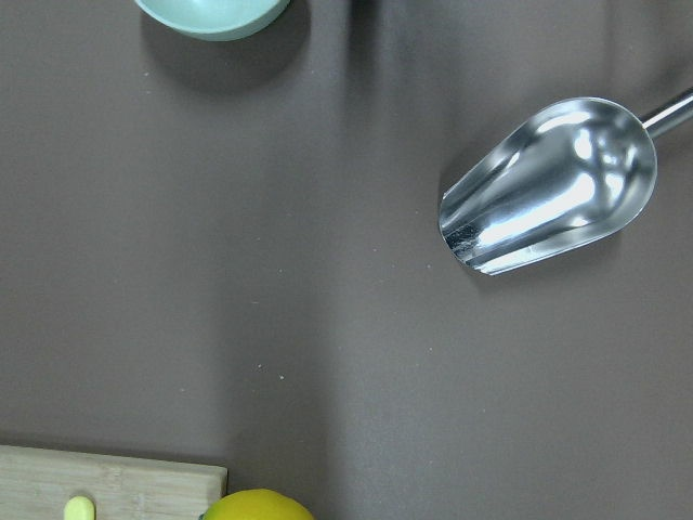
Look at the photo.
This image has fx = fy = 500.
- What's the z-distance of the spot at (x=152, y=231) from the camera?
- 0.399m
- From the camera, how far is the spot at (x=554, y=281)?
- 0.384m
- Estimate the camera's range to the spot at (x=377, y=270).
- 0.391m
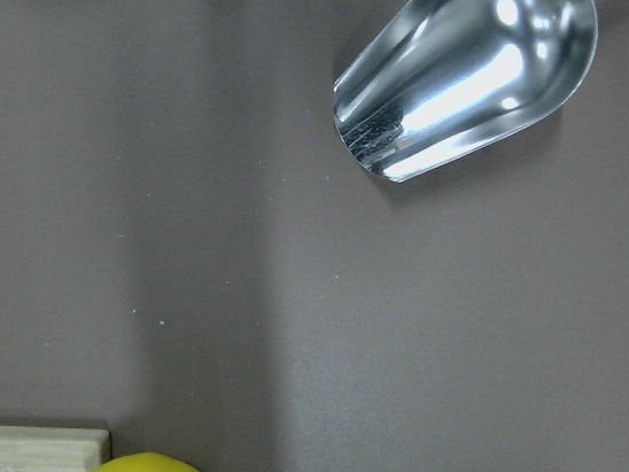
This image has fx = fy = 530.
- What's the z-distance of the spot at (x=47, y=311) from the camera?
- 0.354m
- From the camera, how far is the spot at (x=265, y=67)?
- 0.331m
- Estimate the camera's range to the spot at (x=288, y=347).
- 0.350m
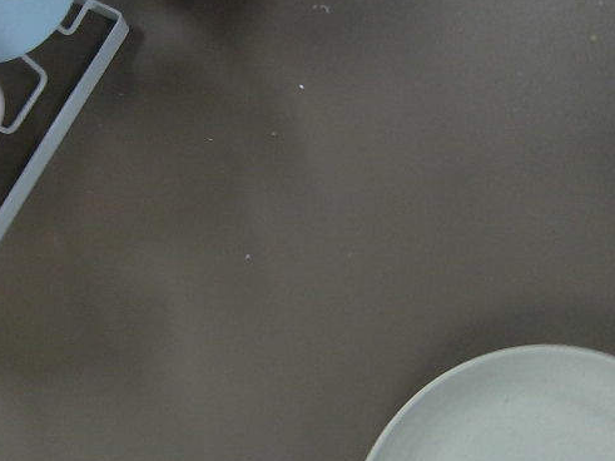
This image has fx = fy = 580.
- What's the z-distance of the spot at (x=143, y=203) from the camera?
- 0.353m
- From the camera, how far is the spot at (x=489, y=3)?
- 0.368m
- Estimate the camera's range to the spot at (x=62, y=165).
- 0.361m
